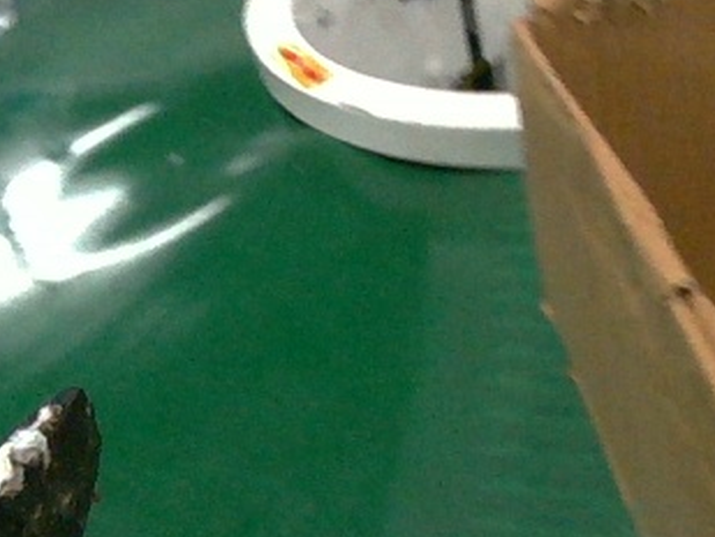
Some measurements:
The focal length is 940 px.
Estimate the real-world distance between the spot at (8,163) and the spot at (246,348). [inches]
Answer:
14.2 in
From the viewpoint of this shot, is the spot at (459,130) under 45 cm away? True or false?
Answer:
false
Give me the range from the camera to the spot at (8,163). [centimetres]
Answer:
78.8 cm
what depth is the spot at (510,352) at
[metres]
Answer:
0.489 m
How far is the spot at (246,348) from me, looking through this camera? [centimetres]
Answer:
54.2 cm
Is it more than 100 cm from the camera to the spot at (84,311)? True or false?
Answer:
false
